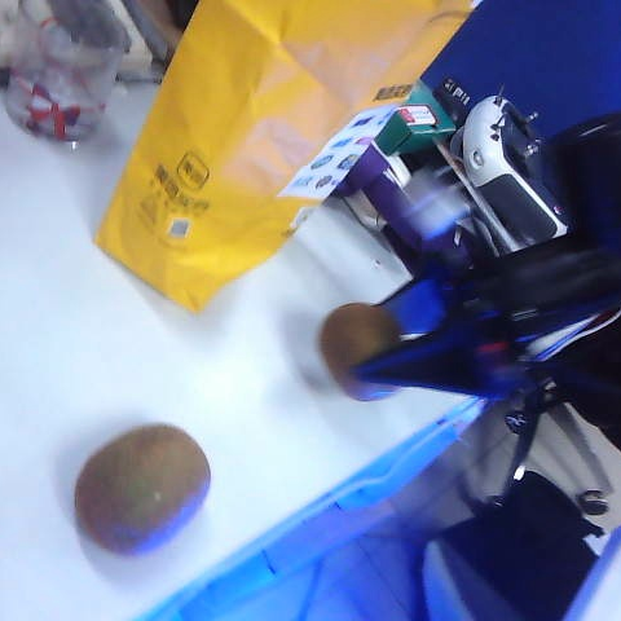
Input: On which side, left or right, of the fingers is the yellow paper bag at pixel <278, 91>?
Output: right
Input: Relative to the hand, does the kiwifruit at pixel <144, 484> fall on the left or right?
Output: left
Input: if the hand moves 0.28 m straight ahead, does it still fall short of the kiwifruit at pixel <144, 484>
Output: no
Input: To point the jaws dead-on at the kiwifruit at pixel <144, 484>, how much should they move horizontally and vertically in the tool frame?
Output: 0.046 m left / 0.131 m down
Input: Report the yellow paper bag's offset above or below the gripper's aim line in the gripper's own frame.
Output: 0.032 m up
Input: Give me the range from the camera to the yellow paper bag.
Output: around 0.302 m
